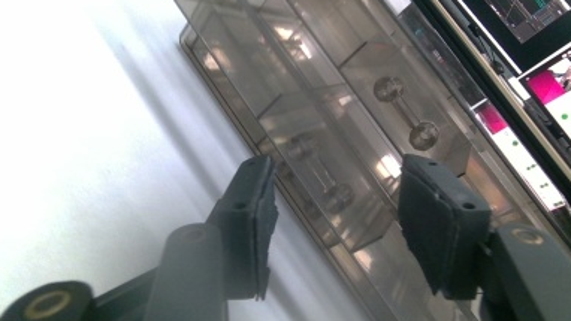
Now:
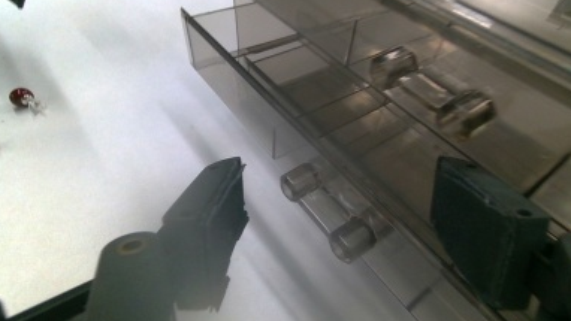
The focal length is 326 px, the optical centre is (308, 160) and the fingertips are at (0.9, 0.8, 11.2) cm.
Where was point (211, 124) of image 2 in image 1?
[146, 55]
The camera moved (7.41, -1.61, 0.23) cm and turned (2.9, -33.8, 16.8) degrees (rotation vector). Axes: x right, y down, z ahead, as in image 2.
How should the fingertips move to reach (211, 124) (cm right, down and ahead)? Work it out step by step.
Match in image 1: (146, 55)
Lens distortion: small
Without the rotation = (146, 55) rotated by (-2.9, 33.8, -16.8) degrees = (331, 102)
Disparity in x = 331 - 211 = 120 px
Pixels from centre = 331 - 308 = 23 px
Depth = (focal length · move right - pixels from centre · move ahead) / disparity = (326 · 7.41 - 23 · 0.23) / 120 = (2415.66 - 5.29) / 120 = 2410.37 / 120 = 20.1 cm
Right of the camera = (x - centre x) · depth / focal length = (211 - 308) · 20.1 / 326 = -6.0 cm
Down from the camera = (y - centre y) · depth / focal length = (124 - 160) · 20.1 / 326 = -2.2 cm
From the fingertips = (right, down, depth) - fingertips = (-6.0, -2.2, 20.1) - (0.9, 0.8, 11.2) = (-6.9, -3.0, 8.9) cm
Would closing now pinch that exact spot? no
